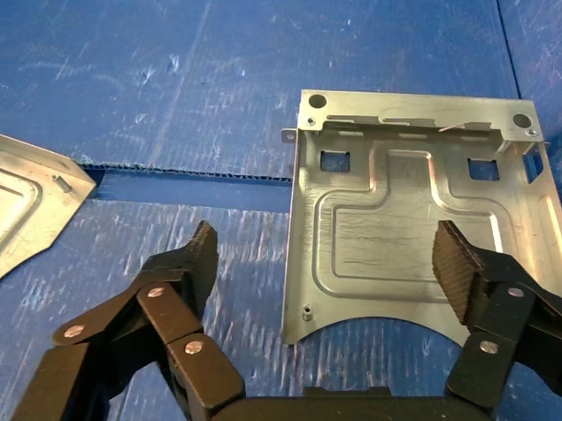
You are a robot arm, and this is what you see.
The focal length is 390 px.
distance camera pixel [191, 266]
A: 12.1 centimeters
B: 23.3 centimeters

A

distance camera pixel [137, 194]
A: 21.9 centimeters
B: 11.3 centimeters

A

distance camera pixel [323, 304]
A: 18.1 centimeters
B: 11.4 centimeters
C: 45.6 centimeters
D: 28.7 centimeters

A

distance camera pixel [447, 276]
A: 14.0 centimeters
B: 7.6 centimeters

A

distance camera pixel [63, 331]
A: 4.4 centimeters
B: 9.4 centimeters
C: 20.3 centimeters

B

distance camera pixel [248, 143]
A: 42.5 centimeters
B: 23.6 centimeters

B

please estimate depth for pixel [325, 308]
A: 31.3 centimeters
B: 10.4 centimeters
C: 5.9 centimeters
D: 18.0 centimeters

D

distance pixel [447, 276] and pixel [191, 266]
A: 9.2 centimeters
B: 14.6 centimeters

A

